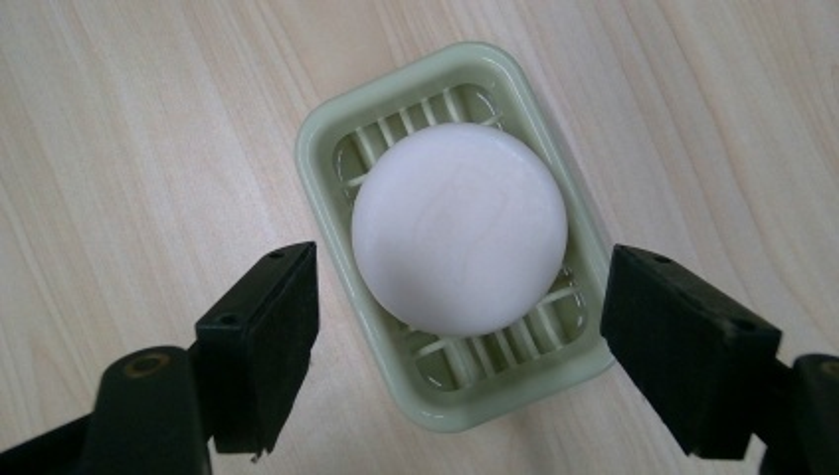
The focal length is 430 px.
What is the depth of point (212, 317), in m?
0.067
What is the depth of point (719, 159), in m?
0.173
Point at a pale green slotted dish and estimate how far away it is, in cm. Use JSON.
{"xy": [458, 380], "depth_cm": 16.0}
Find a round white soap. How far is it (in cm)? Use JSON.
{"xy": [462, 226], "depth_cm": 12.5}
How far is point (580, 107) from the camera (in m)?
0.177
